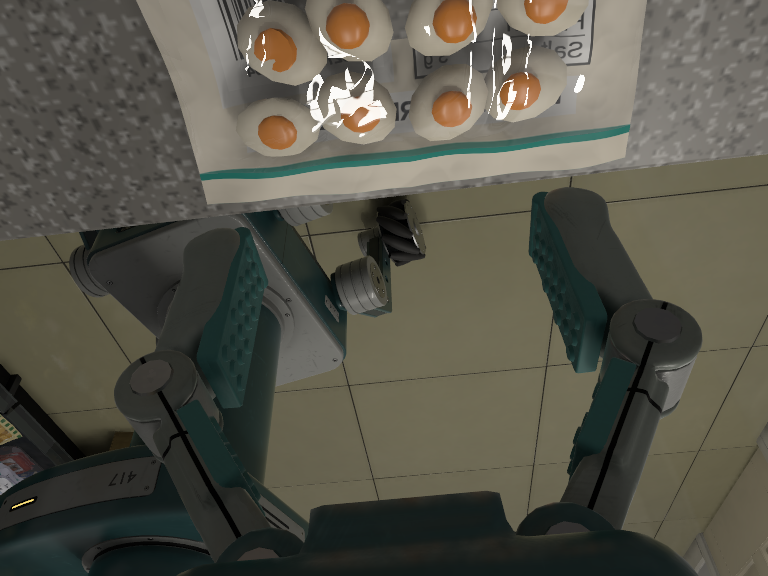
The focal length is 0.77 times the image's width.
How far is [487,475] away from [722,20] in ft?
7.387

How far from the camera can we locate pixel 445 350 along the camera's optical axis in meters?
1.724

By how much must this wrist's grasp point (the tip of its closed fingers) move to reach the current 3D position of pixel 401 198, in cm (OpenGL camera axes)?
(3.7, 19.4, -121.8)

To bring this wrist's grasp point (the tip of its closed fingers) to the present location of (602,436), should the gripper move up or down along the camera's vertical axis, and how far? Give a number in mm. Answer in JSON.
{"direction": "down", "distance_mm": 26}

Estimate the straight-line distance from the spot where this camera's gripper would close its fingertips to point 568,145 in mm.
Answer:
99

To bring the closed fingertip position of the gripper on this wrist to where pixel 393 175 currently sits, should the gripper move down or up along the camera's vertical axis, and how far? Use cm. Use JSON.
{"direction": "up", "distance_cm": 3.1}

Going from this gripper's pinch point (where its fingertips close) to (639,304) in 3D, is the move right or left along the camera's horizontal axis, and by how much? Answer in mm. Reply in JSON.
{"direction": "right", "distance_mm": 38}

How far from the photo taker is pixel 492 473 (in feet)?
7.396

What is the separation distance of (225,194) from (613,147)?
0.129 m

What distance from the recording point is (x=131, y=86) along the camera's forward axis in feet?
0.609

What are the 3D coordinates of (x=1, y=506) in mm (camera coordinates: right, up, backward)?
(-413, -236, -642)

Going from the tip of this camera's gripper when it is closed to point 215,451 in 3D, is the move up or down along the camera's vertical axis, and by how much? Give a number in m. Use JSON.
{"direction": "down", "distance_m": 0.030}

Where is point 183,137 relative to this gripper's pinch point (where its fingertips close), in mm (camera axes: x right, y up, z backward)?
(-69, 43, -79)

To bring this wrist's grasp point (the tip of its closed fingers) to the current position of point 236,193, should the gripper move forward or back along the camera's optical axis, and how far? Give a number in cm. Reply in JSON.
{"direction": "forward", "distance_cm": 8.2}

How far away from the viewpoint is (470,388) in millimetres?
1862

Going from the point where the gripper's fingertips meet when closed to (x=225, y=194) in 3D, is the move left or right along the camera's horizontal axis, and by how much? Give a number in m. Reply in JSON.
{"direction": "left", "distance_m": 0.056}

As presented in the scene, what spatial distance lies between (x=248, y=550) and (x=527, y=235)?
1412mm

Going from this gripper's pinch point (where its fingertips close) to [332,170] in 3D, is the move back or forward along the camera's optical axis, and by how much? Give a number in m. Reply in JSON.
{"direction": "forward", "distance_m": 0.075}

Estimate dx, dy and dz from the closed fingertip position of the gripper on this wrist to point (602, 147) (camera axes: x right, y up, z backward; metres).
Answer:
(0.068, 0.038, -0.071)

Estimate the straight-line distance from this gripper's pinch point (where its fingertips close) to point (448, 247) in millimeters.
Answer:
1338
